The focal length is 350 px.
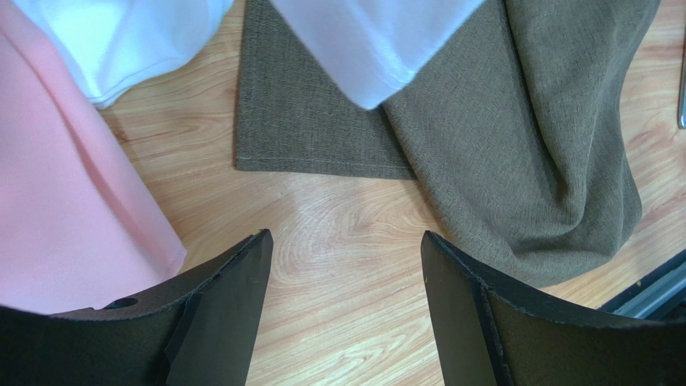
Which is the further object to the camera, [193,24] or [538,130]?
[538,130]

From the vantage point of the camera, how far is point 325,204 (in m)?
0.22

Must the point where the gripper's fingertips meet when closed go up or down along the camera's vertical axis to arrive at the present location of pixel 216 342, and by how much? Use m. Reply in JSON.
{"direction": "down", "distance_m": 0.018}

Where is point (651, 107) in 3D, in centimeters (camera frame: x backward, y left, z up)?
(-39.5, -34.9, 10.2)

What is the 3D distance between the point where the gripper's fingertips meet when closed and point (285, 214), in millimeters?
74

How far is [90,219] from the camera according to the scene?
0.14 m

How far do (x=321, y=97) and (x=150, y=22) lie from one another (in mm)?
98

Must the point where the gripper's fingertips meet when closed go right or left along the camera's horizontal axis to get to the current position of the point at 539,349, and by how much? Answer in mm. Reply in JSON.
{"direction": "right", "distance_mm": 33}

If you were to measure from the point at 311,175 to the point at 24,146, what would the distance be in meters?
0.13

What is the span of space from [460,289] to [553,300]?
0.93 inches

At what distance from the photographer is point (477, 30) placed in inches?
10.62

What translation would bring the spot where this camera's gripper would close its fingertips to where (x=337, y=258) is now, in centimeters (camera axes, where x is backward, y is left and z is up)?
(-8.0, 0.6, -2.2)

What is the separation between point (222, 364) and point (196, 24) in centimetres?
14.1

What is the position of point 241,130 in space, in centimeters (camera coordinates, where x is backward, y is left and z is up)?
(-19.8, 6.0, 3.8)

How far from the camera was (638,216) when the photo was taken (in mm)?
377

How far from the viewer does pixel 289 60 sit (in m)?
0.21

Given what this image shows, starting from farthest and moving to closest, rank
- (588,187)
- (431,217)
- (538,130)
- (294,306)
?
(588,187) → (538,130) → (431,217) → (294,306)

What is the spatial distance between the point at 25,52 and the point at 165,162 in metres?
0.07

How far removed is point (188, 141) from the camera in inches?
7.34

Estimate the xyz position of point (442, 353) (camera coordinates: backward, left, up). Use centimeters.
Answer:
(-11.8, -3.2, -5.3)

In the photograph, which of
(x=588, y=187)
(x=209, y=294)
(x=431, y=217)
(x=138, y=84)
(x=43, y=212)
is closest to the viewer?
(x=209, y=294)

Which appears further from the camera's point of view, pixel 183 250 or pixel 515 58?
pixel 515 58

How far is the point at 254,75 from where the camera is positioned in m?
0.20

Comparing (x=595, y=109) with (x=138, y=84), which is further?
(x=595, y=109)

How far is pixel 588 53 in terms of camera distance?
30.2 cm

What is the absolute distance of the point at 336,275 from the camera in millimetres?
230

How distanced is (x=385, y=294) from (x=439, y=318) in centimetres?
13.1
